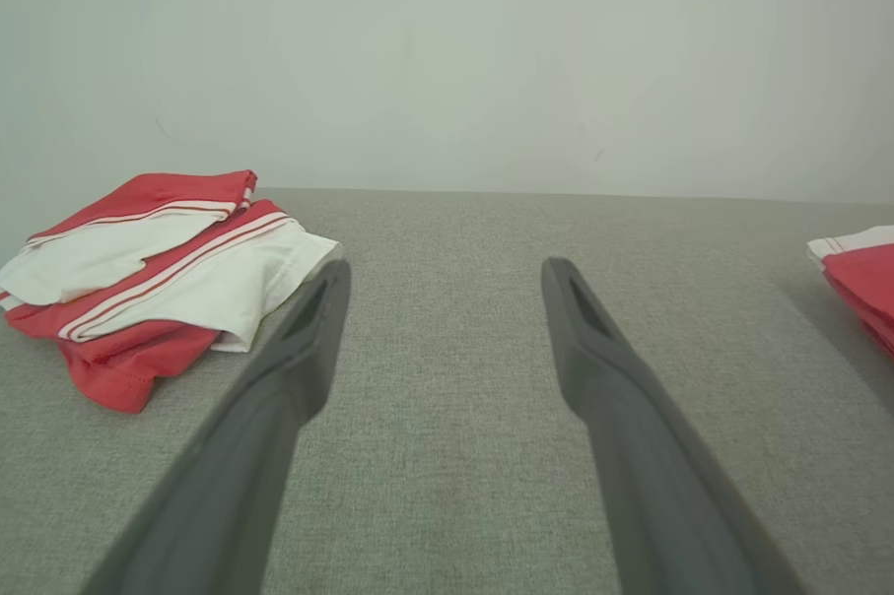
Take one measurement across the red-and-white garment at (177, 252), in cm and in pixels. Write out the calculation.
Physical size ≈ 18.1 cm
Edge pixels: (69, 368), (251, 174)
Size in the image = √((251 − 69)² + (368 − 174)²) = 266 px
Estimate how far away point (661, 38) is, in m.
0.60
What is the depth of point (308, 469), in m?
0.22
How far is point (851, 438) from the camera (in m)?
0.24
